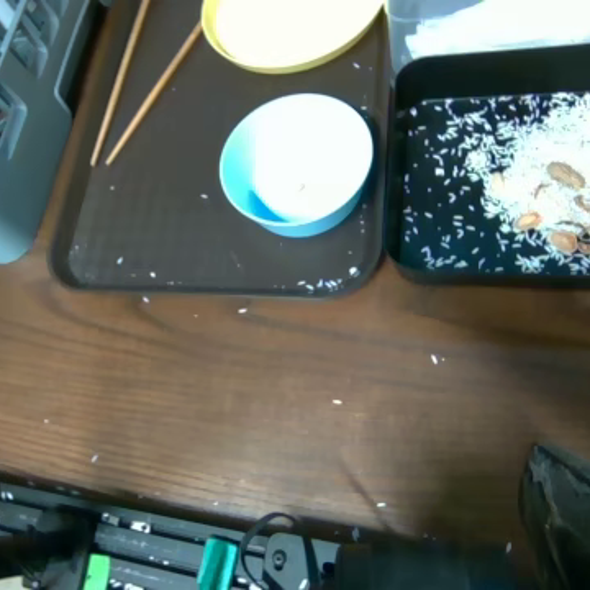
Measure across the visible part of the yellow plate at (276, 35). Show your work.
Actual span ≈ 15.3 cm
Opposite edges: (205, 36), (361, 36)
Apparent span = 361 - 205 = 156 px
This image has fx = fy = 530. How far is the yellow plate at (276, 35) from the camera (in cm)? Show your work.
Distance from the camera = focal length · actual span / apparent span = 530 · 15.3 / 156 = 52.0 cm
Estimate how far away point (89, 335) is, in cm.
45.8
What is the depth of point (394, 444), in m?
0.36
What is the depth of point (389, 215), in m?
0.41
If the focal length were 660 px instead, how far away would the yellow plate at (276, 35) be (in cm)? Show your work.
Distance from the camera = focal length · actual span / apparent span = 660 · 15.3 / 156 = 64.7 cm
